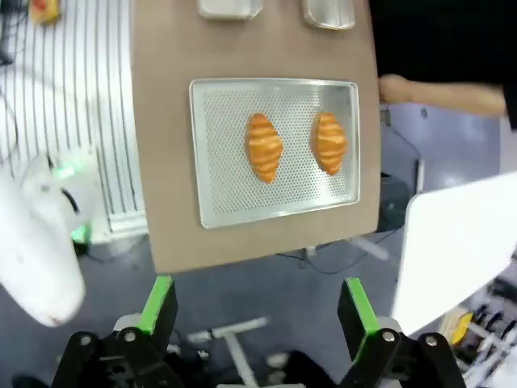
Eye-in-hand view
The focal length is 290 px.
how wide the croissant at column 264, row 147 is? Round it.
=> 7 centimeters
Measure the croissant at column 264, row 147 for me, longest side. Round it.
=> 14 centimeters
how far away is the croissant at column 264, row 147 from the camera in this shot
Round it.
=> 58 centimeters
